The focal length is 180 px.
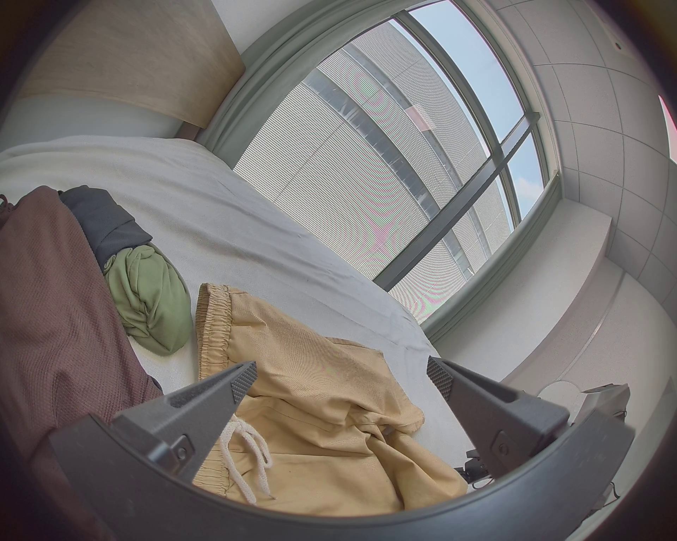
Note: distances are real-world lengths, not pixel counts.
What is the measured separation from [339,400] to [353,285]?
2.226 ft

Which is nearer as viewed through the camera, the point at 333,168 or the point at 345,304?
the point at 345,304

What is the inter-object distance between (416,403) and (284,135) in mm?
1356

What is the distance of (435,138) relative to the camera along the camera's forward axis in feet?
3.49

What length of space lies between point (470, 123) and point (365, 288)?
1.61m

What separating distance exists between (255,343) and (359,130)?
1.25 meters

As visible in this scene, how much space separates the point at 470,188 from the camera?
124.5cm

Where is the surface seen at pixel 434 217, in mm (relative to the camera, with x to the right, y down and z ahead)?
(807, -449, 1394)

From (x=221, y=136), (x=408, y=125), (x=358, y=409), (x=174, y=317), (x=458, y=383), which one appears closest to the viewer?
(x=458, y=383)

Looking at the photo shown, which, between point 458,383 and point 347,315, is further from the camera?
point 347,315

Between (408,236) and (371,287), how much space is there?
2.052ft

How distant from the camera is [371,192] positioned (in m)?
1.19

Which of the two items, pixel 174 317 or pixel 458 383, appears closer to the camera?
pixel 458 383

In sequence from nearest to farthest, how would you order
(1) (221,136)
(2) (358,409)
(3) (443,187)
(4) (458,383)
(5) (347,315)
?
(4) (458,383) → (2) (358,409) → (5) (347,315) → (1) (221,136) → (3) (443,187)

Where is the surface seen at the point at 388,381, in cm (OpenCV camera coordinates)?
(10.4, 23.2, 33.7)

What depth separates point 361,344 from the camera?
47.1 cm

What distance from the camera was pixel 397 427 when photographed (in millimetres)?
253

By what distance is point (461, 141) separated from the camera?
109.9 centimetres

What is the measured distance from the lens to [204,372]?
0.475 ft

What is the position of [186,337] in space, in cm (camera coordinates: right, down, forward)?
(-16.5, 7.3, 15.6)

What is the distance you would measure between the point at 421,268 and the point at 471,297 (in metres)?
0.74

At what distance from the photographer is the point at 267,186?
3.324 ft

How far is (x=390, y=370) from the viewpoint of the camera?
42.8 centimetres
